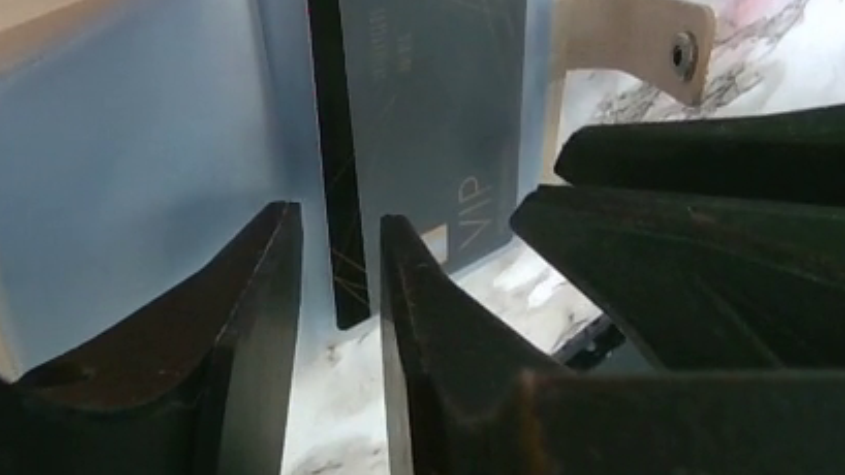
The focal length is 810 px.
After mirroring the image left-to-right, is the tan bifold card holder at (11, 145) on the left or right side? right
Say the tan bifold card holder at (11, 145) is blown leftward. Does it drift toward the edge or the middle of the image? the edge
